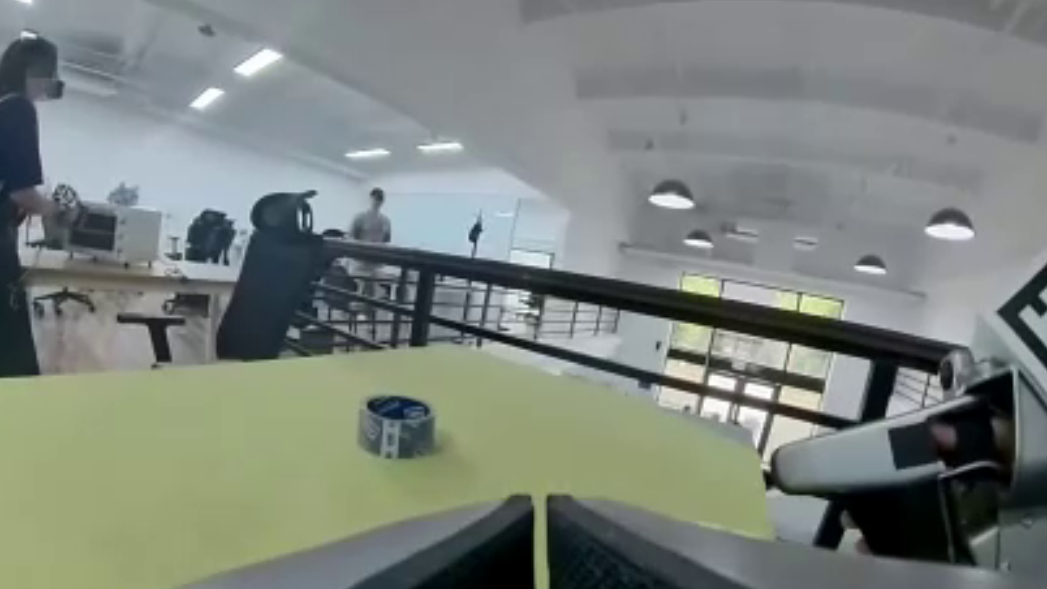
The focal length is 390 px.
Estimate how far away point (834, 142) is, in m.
4.00
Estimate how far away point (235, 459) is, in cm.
32.3
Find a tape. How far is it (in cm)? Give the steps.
Position in the image: (397, 423)
Edge pixels: (360, 427), (436, 427)
Span in pixels = 436 - 360 = 76 px
Real span ≈ 8.6 cm
Distance from the camera = focal length · real span / span in pixels = 390 · 8.6 / 76 = 44.1 cm
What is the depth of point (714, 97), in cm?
394.1
